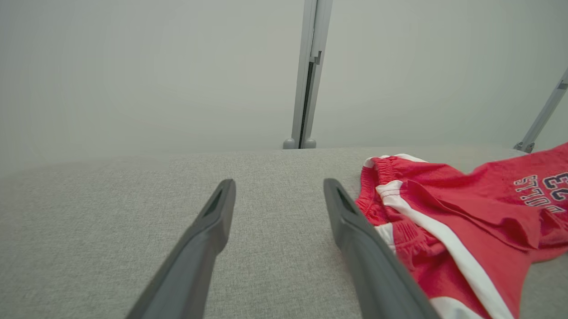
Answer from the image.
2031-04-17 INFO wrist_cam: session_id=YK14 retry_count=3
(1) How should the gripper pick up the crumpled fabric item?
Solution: Pinch a raised fold and lift gently.
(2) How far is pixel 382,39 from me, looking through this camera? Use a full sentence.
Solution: Seen from the camera, pixel 382,39 lies at a depth of 63.0 centimeters.
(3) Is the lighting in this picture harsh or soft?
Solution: The lighting is soft and even, with no harsh shadows.
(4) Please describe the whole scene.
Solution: A red garment with white trim and some lettering lies crumpled on the right side of a grey, fabric-like surface. Two dark gripper fingers reach in from the bottom of the view. Behind the surface is a plain pale backdrop with metal-looking posts.
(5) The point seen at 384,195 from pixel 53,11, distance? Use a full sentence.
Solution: The straight-line distance between the point seen at 384,195 and pixel 53,11 is 74.1 centimeters.
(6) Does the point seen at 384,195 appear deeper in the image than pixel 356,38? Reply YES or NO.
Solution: NO.
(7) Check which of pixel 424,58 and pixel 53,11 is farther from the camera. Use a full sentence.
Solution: Of pixel 424,58 and pixel 53,11, the more distant from the viewpoint is pixel 424,58.
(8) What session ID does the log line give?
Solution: The session ID in the log line is YK14.
